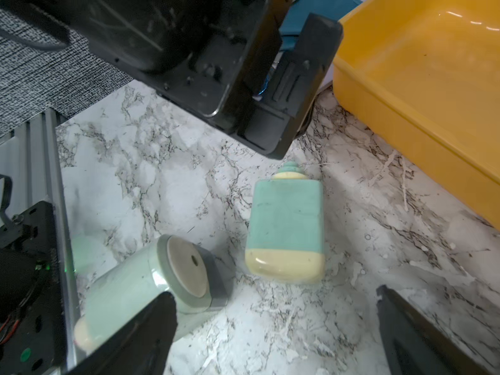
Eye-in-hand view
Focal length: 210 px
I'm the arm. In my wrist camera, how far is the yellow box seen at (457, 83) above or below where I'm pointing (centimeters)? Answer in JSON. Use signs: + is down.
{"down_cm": -7.5}
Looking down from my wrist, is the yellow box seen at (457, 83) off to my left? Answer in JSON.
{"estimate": false}
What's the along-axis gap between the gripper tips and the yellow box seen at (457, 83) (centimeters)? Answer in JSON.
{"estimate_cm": 23.4}
